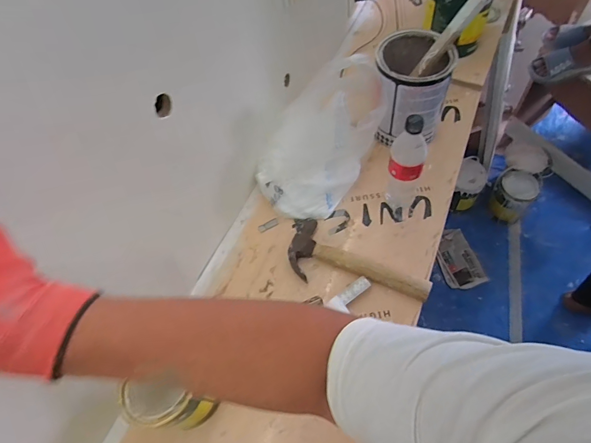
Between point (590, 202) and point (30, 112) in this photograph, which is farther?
point (590, 202)

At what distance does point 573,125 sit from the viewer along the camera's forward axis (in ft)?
5.615

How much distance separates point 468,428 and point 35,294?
29.8 centimetres

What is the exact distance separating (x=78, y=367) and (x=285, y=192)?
541 mm

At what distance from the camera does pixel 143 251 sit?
637 millimetres

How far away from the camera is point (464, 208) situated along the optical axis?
169.4 cm

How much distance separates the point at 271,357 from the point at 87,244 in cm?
36.8

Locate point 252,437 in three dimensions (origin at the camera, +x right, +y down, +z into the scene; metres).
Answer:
(-0.063, 0.336, 0.592)

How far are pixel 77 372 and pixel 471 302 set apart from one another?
1620mm

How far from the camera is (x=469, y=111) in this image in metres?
0.862

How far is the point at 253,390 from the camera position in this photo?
30.3 centimetres

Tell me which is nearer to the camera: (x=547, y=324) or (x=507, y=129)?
(x=547, y=324)

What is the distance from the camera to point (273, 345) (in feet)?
1.009

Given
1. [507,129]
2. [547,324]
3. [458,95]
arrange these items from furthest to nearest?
[507,129] > [547,324] > [458,95]

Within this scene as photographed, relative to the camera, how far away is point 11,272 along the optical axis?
0.288m

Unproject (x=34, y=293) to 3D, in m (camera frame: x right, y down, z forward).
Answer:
(-0.178, 0.049, 0.282)

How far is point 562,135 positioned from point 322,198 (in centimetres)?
179.8

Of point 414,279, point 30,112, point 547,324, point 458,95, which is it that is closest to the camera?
point 30,112

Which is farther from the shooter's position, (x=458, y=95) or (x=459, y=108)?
(x=458, y=95)

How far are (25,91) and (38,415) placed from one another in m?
0.448

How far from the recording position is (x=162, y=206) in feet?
2.184

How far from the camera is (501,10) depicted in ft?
3.343

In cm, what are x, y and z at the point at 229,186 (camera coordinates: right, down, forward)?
(-13.0, -7.3, 78.1)
